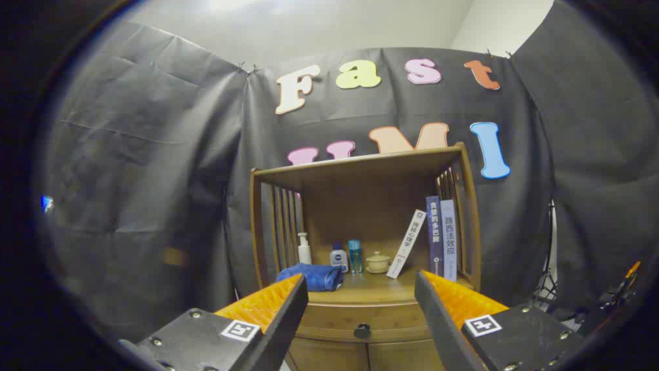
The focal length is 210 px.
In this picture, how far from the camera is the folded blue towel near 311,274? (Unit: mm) 535 mm
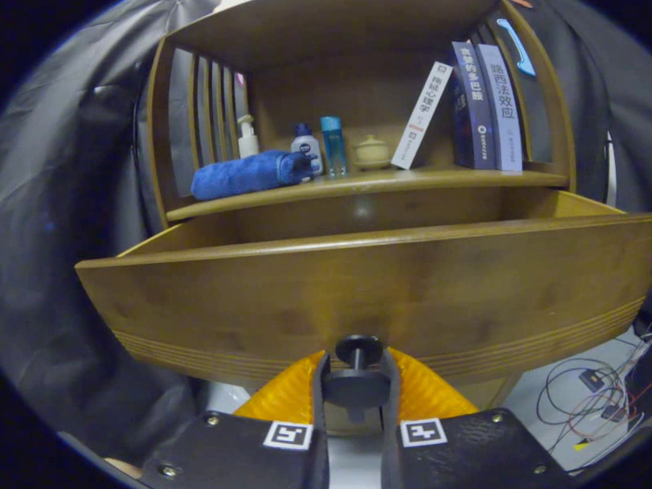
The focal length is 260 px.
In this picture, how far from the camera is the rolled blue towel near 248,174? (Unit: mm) 342 mm
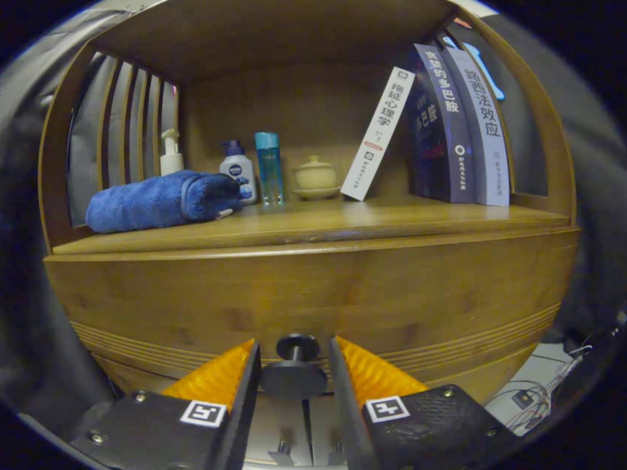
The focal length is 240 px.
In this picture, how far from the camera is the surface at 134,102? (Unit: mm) 274 mm
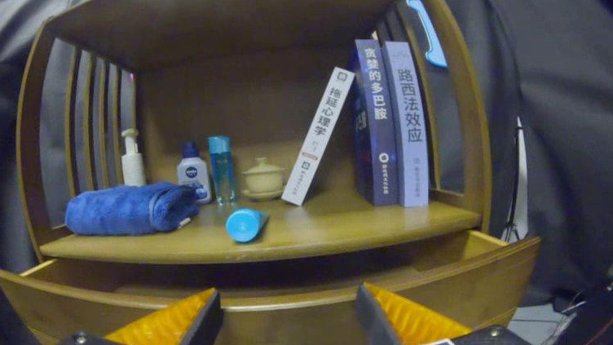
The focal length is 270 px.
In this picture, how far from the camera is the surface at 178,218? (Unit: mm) 318 mm
